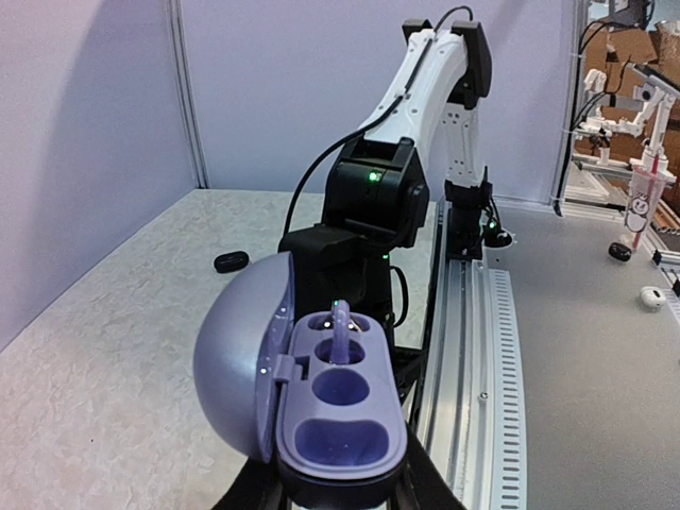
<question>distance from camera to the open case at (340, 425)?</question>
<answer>about 6.9 cm</answer>
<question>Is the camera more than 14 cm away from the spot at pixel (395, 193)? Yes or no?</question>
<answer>yes</answer>
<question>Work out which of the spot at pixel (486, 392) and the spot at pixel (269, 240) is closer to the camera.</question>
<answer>the spot at pixel (486, 392)</answer>
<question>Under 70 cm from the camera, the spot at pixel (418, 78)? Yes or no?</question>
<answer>yes</answer>
